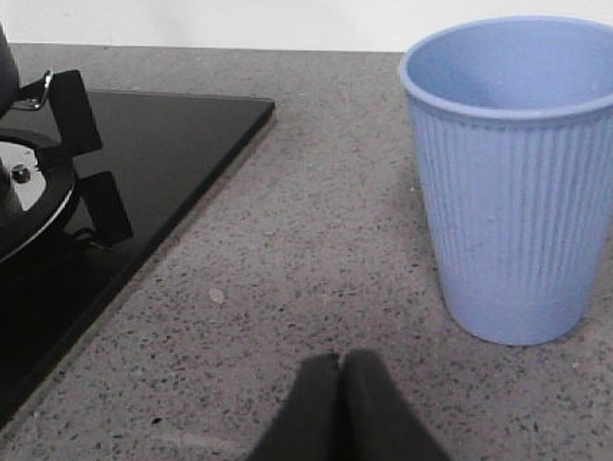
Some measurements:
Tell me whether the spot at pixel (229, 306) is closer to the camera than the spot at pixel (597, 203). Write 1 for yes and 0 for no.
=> 0
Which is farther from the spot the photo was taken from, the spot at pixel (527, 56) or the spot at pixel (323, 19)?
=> The spot at pixel (323, 19).
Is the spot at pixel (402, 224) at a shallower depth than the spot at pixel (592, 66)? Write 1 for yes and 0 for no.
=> 0
